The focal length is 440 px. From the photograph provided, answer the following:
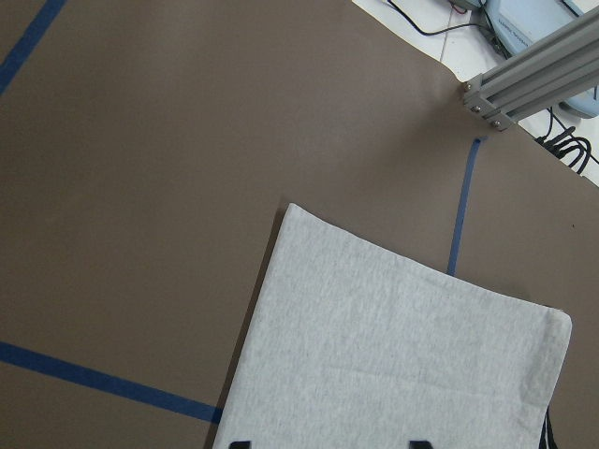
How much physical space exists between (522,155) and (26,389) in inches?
21.18

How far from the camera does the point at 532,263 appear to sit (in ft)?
1.616

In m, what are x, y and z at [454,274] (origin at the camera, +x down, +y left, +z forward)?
(0.047, -0.153, 0.432)

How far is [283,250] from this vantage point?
34.5 cm

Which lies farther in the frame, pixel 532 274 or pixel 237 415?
pixel 532 274

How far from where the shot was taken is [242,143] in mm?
352

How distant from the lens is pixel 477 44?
708mm

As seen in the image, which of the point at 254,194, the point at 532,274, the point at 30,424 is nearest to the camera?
the point at 30,424

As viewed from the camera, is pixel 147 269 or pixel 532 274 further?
pixel 532 274

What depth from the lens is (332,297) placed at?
0.359 meters

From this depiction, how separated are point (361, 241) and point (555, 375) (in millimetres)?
274

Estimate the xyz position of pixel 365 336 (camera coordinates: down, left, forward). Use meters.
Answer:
(0.092, -0.055, 0.366)

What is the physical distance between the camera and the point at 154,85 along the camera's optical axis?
0.327 meters

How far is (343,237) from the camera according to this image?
37.5 centimetres

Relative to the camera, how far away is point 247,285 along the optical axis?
330mm

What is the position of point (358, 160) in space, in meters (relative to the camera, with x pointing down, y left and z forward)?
(-0.062, -0.055, 0.405)

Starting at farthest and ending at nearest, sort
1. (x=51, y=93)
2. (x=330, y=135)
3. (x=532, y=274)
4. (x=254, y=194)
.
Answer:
(x=532, y=274)
(x=330, y=135)
(x=254, y=194)
(x=51, y=93)

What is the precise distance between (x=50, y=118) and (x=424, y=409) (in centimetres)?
37.0

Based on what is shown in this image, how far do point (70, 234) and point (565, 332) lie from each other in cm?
49.9

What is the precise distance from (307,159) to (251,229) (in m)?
0.084

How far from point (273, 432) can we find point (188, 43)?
0.305 m

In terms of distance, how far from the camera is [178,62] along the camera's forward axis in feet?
1.115
